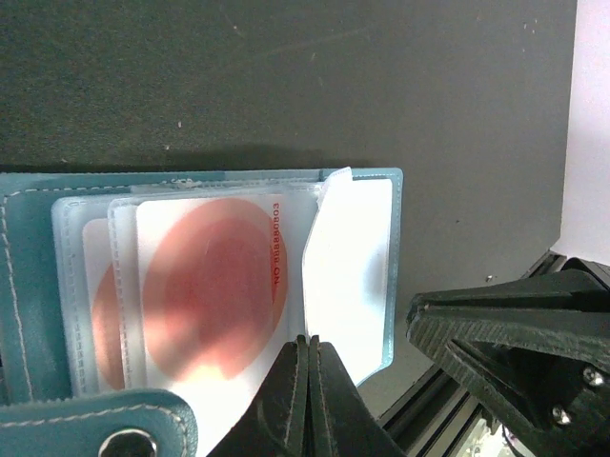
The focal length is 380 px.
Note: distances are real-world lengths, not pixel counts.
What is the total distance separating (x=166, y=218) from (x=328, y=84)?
3.55 inches

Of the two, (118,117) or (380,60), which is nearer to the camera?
(118,117)

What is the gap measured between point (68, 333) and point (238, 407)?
0.192 feet

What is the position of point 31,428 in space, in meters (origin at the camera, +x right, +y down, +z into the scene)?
(-0.046, 0.034, 0.063)

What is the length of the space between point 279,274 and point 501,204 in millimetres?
280

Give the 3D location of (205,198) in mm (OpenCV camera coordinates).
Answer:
(-28, -9, 104)

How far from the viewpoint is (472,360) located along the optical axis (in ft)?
0.504

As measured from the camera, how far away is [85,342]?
3.43 inches

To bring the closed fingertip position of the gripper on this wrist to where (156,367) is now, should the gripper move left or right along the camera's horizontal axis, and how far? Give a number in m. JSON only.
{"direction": "left", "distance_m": 0.039}

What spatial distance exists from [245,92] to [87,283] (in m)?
0.074

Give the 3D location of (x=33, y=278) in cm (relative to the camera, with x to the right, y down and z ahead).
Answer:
(-6.0, 1.0, 8.2)

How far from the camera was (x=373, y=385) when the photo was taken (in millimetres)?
198

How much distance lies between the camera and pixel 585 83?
0.520m

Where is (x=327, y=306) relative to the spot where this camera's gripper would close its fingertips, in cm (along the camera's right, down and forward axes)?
(0.8, -0.4, 5.2)

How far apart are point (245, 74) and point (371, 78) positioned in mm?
73

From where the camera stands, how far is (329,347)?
8.6 centimetres

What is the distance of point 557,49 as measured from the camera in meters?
0.435

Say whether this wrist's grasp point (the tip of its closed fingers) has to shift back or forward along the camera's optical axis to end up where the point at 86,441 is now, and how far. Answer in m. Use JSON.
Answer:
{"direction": "back", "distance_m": 0.031}

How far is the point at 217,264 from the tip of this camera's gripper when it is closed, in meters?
0.037

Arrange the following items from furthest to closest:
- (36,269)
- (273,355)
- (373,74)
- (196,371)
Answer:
1. (373,74)
2. (273,355)
3. (196,371)
4. (36,269)

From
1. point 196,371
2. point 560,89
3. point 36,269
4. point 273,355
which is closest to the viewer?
point 36,269

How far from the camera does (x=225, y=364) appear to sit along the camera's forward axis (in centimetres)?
11.3

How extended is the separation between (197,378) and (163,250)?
3.9 centimetres

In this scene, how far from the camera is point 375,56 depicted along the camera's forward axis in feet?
0.565

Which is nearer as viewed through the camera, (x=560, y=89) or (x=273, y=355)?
(x=273, y=355)

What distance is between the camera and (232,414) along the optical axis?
0.118 meters

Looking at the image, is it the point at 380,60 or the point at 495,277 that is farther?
the point at 495,277
